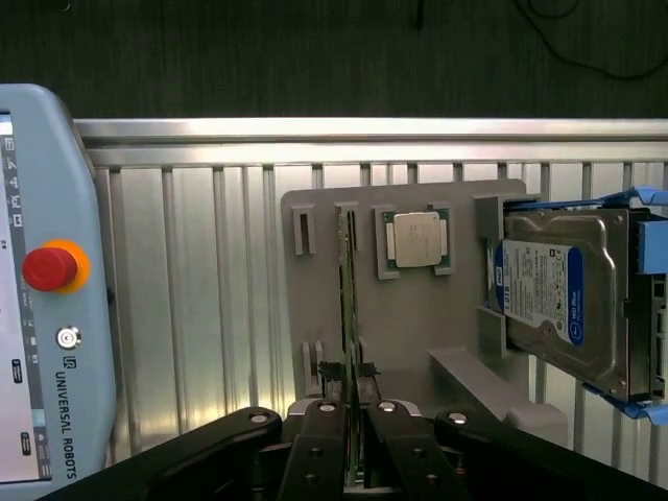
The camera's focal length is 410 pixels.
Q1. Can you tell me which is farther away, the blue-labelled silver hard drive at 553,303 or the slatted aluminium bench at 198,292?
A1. That's the slatted aluminium bench.

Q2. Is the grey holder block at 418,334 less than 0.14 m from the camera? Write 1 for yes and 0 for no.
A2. 0

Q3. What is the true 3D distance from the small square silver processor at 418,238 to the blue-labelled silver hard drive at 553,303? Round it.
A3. 0.11 m or so.

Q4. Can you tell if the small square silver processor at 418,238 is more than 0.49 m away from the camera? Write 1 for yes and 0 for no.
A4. 0

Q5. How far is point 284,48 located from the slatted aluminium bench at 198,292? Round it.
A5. The distance is about 1.01 m.

